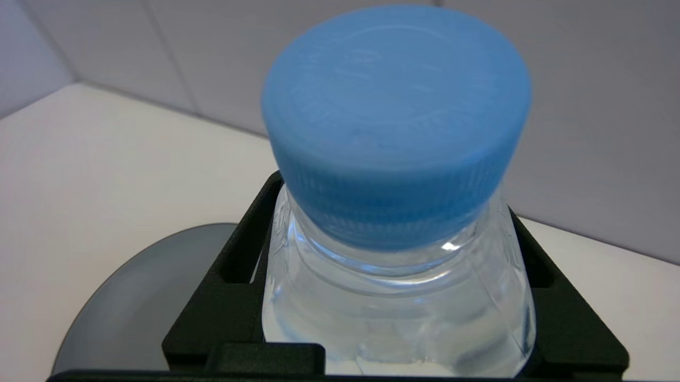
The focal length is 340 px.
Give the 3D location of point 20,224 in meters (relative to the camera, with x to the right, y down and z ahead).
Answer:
(-0.423, 0.042, 0.450)

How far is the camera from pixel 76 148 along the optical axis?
57.6 cm

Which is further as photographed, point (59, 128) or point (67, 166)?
point (59, 128)

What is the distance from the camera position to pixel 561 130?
27.3 centimetres

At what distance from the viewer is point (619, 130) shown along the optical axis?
24.9 centimetres

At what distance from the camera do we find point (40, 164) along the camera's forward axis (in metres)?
0.552

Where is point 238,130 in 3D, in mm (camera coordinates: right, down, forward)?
(-160, -98, 538)

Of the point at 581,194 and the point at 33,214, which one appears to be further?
the point at 33,214

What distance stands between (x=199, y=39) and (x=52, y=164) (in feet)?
1.143

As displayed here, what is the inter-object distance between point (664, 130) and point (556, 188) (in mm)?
89

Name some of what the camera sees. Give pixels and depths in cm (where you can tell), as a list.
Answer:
- plate [143, 297]: 33.3 cm
- white table [105, 175]: 50.8 cm
- cap [395, 122]
- bottle [398, 307]

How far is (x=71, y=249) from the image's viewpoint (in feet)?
1.338

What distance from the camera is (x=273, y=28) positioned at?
34.7cm

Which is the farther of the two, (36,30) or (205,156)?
(36,30)

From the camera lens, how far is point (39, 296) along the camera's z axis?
1.191ft

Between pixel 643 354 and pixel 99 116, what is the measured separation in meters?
0.825

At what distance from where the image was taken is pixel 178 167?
50.2 centimetres

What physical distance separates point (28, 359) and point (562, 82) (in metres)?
0.507
